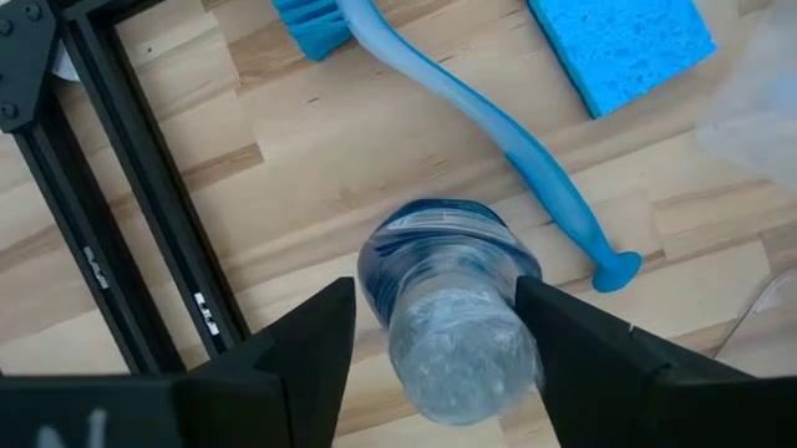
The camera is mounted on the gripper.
In image coordinates where x increases rightward, what sign, negative or positive, does the horizontal displacement from the blue brush located at (321, 20) to the blue sponge located at (627, 42) have?

positive

If the blue brush located at (321, 20) rolls and bumps the blue sponge located at (627, 42), does the blue sponge located at (627, 42) get pushed right or left as the camera sees it?

right

